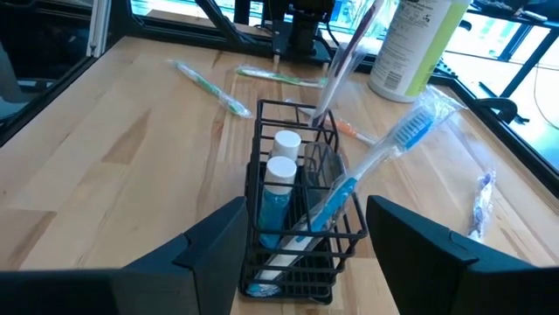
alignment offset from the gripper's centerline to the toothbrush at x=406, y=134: right: 61 mm, up: 10 mm
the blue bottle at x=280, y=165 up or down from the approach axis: down
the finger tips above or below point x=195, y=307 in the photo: above
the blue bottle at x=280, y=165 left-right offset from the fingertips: left: 14 mm
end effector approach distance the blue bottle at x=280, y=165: 103 mm
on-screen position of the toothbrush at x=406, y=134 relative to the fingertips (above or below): above
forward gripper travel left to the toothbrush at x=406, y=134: 65 mm
